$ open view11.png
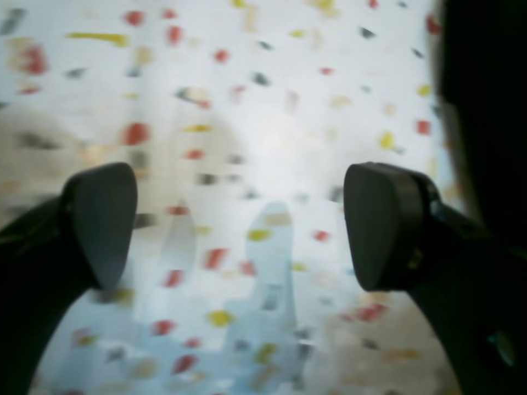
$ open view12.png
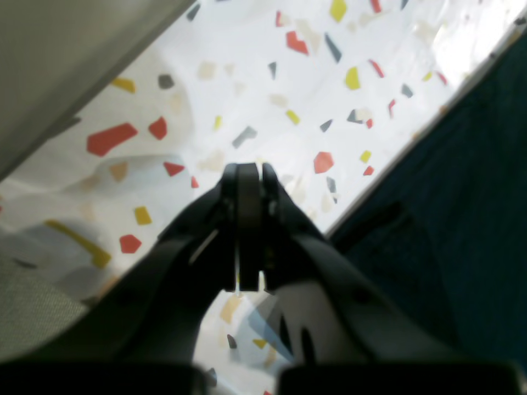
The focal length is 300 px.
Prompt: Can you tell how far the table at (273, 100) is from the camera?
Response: roughly 158 mm

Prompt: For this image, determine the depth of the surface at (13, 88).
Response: roughly 116 mm

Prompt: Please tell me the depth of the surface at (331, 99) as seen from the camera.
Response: roughly 171 mm

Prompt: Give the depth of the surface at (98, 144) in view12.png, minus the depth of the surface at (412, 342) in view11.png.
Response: -58 mm

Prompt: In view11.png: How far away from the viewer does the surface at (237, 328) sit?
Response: roughly 164 mm

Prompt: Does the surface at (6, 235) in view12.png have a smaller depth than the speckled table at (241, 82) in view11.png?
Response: yep

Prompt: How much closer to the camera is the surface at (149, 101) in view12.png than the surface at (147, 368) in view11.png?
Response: 21 mm

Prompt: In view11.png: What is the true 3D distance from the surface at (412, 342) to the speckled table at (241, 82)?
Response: roughly 183 mm

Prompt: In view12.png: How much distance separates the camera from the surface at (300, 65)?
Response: roughly 161 mm

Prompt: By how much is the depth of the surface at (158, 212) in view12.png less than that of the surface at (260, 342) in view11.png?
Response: 26 mm

